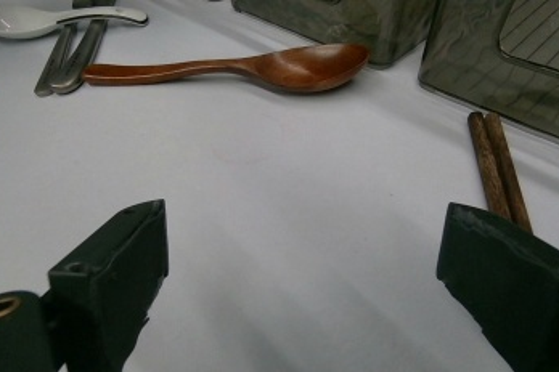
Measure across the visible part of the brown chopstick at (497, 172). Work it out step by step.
True size ≈ 1.3 cm
Opposite edges: (483, 177), (514, 168)
Apparent size = √((514 - 483)² + (177 - 168)²) = 32 px
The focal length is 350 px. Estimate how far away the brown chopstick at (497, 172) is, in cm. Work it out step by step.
Distance = focal length · true size / apparent size = 350 · 1.3 / 32 = 14.2 cm
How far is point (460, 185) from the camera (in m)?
0.15
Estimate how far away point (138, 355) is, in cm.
11.9
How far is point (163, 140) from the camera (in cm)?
18.9
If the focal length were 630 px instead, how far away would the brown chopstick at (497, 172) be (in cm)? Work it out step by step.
Distance = focal length · true size / apparent size = 630 · 1.3 / 32 = 25.6 cm
